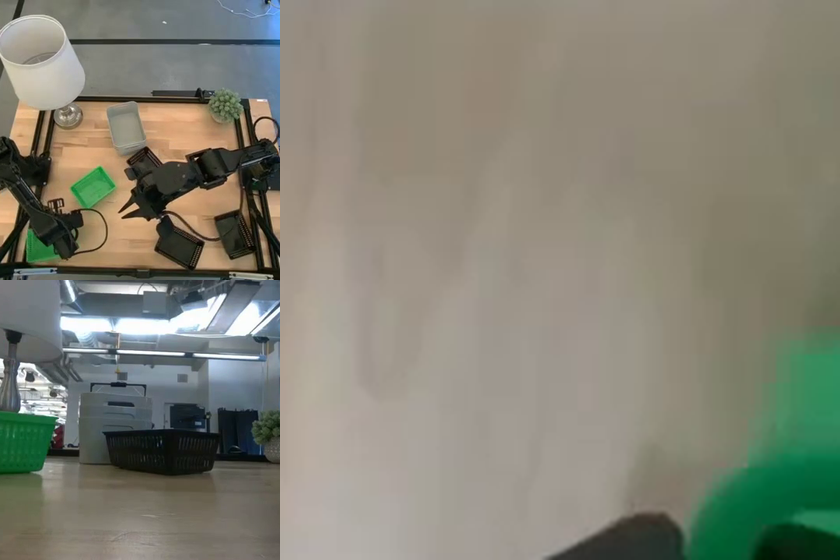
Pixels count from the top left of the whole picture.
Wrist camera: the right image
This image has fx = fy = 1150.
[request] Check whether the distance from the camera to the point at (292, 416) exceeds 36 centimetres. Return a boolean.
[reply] false
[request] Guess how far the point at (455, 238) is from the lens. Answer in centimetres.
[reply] 14.8 centimetres
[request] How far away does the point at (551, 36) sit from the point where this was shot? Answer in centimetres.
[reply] 13.5 centimetres
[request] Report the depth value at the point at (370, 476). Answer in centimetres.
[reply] 16.6 centimetres
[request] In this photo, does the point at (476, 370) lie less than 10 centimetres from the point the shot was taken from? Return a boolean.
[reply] false
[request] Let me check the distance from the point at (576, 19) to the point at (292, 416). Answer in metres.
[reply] 0.072 metres
